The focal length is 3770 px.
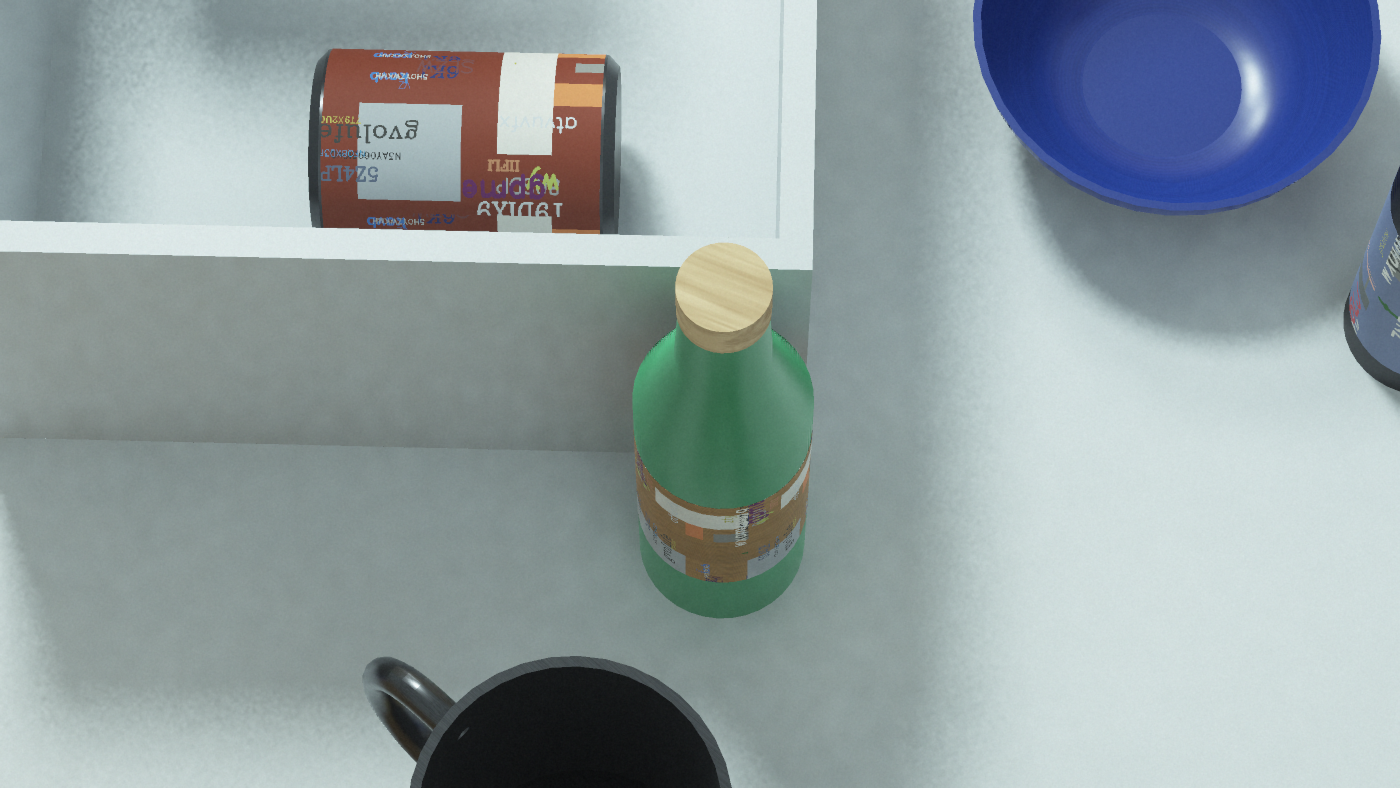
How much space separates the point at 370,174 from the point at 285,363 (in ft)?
0.269

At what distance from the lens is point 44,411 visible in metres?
1.361

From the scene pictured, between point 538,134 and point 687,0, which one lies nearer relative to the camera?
point 538,134

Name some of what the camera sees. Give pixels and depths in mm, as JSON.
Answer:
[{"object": "can", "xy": [465, 141], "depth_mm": 1348}, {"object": "mug", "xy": [547, 728], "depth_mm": 1069}]

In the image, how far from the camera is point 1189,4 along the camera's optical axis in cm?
144.6

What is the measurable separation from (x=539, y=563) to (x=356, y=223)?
0.140 m

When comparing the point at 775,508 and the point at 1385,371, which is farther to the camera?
the point at 1385,371

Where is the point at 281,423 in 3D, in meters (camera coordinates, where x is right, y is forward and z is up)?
(-0.152, 1.365, -0.011)

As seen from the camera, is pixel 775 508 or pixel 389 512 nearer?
pixel 775 508

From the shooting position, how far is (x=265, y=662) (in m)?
1.354

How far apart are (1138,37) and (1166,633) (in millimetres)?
238

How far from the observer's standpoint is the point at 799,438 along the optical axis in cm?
123.5

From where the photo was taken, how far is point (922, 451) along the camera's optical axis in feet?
4.539

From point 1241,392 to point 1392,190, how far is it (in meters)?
0.120

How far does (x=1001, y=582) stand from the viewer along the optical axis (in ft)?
4.476

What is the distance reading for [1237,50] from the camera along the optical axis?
56.66 inches

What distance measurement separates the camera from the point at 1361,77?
1388mm

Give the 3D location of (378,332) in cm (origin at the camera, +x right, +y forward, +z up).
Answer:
(-10.9, 128.4, 2.1)
